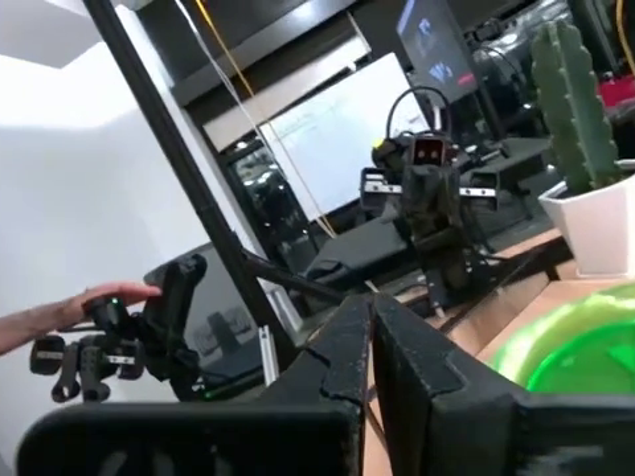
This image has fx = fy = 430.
Query: How far does the camera sit from the spot at pixel (359, 329)?
Result: About 82 millimetres from the camera.
Query: How far does the camera sit from the spot at pixel (508, 142)?
Result: About 1199 millimetres from the camera.
Query: How far does the camera sit from the spot at pixel (607, 274)?
Result: About 548 millimetres from the camera.
Query: How far does the camera sit from the spot at pixel (306, 35)?
Result: About 3588 millimetres from the camera.
Query: How far does the camera sit from the spot at pixel (336, 274)?
Result: About 1194 millimetres from the camera.
